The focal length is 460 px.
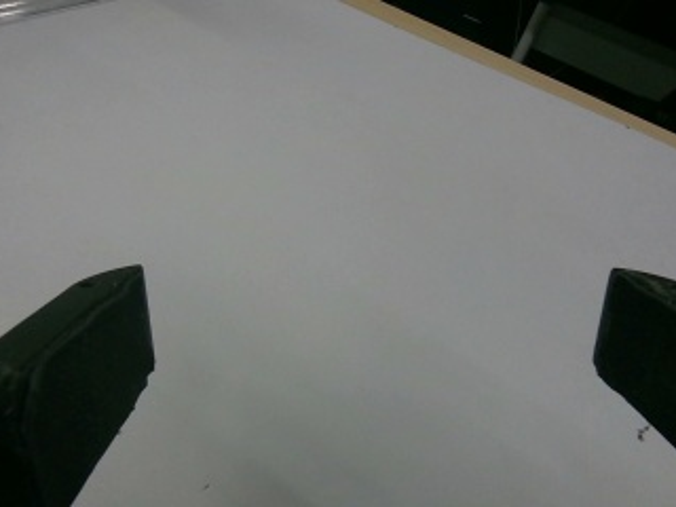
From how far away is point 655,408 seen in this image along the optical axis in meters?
0.079

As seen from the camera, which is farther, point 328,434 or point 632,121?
point 632,121

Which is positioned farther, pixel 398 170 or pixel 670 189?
pixel 670 189

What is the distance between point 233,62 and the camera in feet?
0.980

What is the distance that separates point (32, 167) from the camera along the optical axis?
20.4 centimetres

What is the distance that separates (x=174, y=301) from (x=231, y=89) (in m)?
0.157

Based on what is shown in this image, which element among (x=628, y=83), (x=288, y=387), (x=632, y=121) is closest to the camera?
(x=288, y=387)

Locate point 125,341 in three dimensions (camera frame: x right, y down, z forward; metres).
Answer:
(-0.037, 0.015, 0.080)

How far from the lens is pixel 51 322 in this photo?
0.218ft

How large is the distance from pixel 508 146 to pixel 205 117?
0.614ft

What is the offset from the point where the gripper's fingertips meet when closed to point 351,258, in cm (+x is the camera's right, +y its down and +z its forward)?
(-0.1, -0.4, 9.3)

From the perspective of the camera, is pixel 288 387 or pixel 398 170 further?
pixel 398 170

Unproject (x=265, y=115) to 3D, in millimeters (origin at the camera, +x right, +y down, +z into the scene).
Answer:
(-43, -81, 266)

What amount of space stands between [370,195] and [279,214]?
0.051m

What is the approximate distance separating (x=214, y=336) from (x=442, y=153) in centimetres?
17.7

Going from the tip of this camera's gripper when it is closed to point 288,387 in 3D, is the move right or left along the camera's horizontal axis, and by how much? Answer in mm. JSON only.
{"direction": "left", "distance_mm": 24}

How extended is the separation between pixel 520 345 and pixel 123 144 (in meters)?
0.208

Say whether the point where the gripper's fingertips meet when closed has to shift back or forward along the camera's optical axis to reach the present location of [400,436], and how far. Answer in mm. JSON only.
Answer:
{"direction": "forward", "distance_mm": 45}

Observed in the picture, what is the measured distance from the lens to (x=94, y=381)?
0.069 meters

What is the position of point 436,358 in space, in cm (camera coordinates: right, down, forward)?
(3.8, 4.1, 18.0)

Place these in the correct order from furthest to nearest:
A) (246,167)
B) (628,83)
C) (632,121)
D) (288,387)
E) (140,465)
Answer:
(628,83) → (632,121) → (246,167) → (288,387) → (140,465)

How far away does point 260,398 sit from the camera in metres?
0.156

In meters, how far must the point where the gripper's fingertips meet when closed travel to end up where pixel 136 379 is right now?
0.055

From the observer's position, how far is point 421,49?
36.8cm

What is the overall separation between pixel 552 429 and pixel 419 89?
0.237 m

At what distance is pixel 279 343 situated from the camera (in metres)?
0.171

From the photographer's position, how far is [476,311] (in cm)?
20.0
